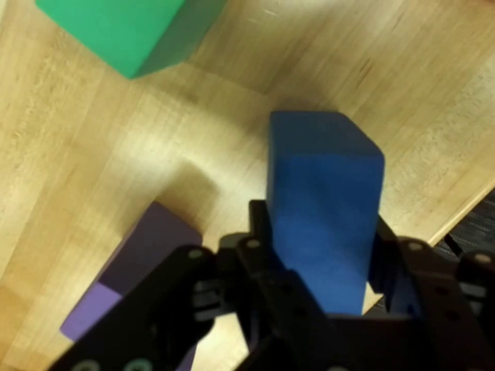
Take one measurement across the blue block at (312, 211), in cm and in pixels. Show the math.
Actual size ≈ 3.8 cm
Endpoints: (268, 209), (377, 215)
Size in pixels = √((377 - 268)² + (215 - 209)²) = 109 px
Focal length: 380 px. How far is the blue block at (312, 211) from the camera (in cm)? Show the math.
Depth = focal length · actual size / size in pixels = 380 · 3.8 / 109 = 13.2 cm
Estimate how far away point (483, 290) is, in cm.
11.2
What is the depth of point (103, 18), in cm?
11.4
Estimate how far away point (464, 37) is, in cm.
17.6
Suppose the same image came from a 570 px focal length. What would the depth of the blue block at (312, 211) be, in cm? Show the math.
Depth = focal length · actual size / size in pixels = 570 · 3.8 / 109 = 19.9 cm
